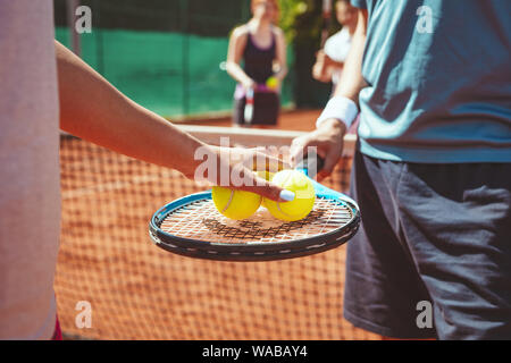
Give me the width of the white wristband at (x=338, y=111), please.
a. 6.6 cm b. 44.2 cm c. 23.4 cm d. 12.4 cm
a
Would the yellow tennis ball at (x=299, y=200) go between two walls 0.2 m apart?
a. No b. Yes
b
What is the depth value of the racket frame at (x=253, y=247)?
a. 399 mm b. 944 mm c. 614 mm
b
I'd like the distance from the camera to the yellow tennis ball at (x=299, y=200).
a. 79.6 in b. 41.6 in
b
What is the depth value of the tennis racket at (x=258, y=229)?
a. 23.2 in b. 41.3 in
b
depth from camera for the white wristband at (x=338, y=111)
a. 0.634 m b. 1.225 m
b
